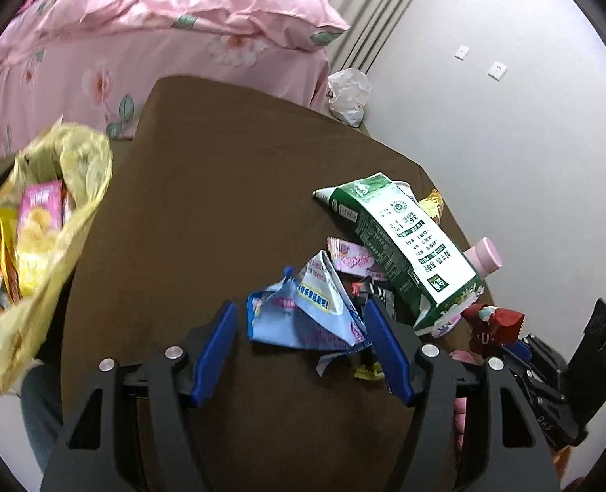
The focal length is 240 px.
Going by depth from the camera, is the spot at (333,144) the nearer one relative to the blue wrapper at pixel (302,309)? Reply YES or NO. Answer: NO.
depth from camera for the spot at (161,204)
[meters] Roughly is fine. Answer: 0.15
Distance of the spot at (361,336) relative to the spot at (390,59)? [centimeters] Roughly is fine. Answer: 209
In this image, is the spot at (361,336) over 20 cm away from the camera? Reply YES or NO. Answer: NO.
